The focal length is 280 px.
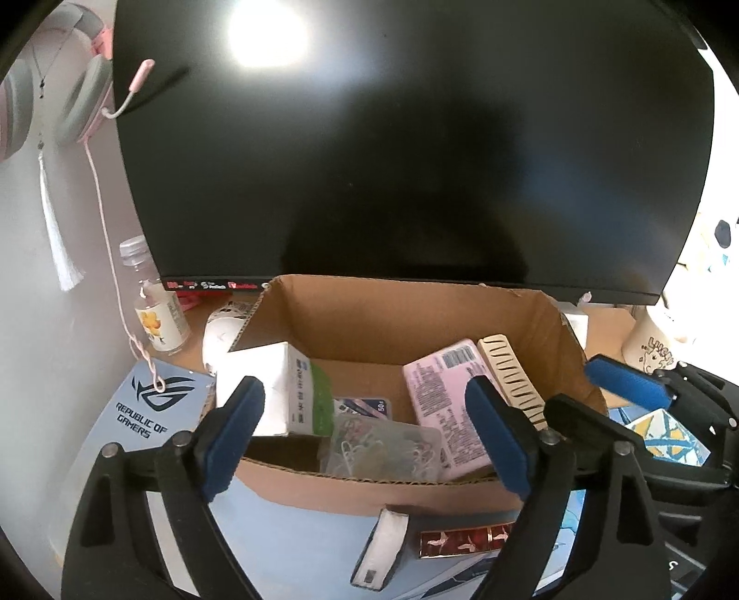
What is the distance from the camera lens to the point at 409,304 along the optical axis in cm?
23.1

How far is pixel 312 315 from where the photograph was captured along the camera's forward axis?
9.76 inches

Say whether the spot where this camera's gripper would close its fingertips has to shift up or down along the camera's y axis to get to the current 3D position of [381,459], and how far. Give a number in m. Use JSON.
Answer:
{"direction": "down", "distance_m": 0.059}

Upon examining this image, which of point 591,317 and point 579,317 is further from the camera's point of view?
point 591,317

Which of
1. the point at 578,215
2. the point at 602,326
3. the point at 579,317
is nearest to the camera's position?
the point at 578,215

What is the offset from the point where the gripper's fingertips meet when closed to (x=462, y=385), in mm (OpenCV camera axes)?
(74, 28, 73)

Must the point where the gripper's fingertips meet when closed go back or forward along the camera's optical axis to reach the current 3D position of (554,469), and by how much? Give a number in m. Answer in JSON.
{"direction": "back", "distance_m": 0.079}

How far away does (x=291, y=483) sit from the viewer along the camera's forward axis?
0.380ft

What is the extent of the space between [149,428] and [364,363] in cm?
23.7

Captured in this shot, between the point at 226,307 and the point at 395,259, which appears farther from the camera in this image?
the point at 226,307

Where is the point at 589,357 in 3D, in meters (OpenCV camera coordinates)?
(0.302, 0.073, 0.293)

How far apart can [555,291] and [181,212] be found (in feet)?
1.132

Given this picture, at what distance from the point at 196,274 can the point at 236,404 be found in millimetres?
198

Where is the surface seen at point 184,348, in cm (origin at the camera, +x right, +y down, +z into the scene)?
(-22.1, 5.6, 29.5)

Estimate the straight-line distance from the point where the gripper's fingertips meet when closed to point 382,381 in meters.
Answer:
0.142

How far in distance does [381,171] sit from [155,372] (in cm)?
29.8

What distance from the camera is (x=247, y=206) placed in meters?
0.192

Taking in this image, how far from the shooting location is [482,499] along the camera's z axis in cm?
11.7

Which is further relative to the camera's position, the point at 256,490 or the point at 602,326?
the point at 602,326

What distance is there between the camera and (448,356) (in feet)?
0.745

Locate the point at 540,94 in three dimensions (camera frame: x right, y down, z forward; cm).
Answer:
(11.7, -14.0, 12.6)

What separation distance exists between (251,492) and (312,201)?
22.5 centimetres

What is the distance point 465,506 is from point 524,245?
0.646 feet

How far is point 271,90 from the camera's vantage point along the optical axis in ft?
0.449

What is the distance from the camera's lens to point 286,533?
149mm

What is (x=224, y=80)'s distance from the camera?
0.128 metres

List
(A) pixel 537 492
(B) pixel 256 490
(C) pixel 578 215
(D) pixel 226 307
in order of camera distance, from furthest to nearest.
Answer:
(D) pixel 226 307 > (C) pixel 578 215 > (B) pixel 256 490 > (A) pixel 537 492
